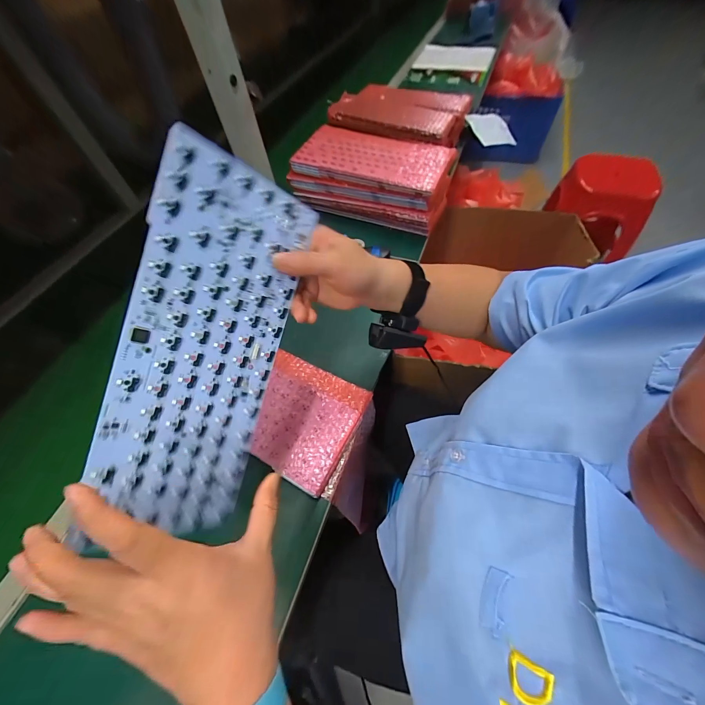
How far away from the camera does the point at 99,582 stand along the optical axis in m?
0.18

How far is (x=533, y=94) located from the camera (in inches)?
73.24

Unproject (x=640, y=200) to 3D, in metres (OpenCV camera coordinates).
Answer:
(1.103, -0.581, 1.131)

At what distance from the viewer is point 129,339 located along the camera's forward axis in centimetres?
21.1

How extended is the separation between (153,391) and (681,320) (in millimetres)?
371

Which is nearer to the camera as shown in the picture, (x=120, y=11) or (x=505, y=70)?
(x=120, y=11)

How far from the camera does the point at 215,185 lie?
0.723 feet

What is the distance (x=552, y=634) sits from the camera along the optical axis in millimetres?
157

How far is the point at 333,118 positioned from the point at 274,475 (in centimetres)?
81.8

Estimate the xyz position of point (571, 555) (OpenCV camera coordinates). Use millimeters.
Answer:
(125, 116, 170)

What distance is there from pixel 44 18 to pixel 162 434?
0.88m

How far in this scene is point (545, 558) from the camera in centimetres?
17.8

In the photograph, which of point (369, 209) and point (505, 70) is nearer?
point (369, 209)

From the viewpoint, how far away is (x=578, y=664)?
5.69 inches

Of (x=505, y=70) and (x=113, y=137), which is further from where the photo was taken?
(x=505, y=70)

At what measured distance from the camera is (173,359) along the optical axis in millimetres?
231

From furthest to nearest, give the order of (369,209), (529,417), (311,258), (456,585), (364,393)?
(369,209) > (364,393) > (311,258) > (529,417) > (456,585)

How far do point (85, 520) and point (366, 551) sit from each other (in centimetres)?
48.8

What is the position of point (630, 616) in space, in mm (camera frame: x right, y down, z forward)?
(118, 112, 125)

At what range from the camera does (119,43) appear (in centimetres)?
69.9

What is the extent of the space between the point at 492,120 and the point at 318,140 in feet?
1.72

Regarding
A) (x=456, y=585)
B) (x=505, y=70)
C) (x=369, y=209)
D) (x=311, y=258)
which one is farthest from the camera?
(x=505, y=70)

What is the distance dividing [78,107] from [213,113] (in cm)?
39.2
